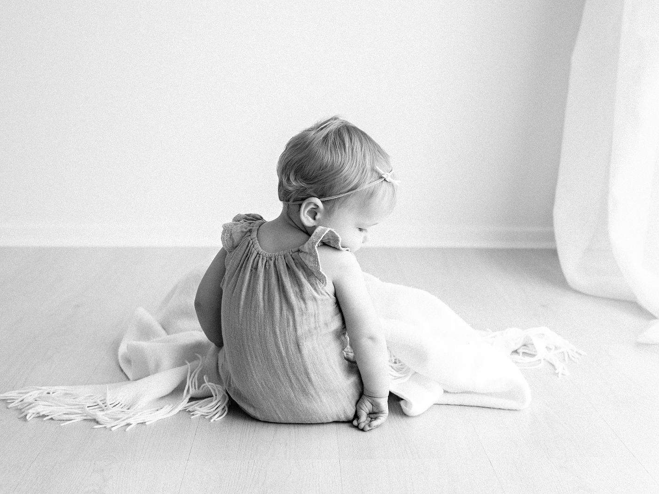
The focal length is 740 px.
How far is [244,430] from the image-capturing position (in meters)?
1.45

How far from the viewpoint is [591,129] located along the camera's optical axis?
243 cm

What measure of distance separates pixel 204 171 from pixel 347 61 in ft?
2.22

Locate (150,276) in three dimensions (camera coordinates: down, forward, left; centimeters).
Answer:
(10, 244, 60)

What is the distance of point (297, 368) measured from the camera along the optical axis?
55.8 inches

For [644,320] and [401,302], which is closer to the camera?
[401,302]

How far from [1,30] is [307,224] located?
1848mm

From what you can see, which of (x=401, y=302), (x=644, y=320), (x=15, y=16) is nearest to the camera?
(x=401, y=302)

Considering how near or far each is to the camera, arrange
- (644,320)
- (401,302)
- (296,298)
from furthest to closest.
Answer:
(644,320) → (401,302) → (296,298)

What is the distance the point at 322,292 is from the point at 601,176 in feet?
4.57

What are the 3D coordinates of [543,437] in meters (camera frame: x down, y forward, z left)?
(0.37, 1.45, -0.42)

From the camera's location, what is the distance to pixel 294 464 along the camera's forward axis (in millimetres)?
1334

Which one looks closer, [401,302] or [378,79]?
[401,302]

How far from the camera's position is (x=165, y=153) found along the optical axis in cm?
279

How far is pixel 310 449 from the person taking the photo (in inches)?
54.5

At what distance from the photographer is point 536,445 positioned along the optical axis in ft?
4.67

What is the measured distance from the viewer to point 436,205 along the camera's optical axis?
289 centimetres

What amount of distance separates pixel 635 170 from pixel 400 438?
1249mm

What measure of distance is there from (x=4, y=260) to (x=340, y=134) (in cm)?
173

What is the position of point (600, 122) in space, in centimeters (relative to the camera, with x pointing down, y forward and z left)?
(-40, 241, -88)

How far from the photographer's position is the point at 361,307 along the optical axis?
1.41 metres

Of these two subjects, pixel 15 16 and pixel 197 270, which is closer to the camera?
pixel 197 270

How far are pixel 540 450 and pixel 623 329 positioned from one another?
78 centimetres
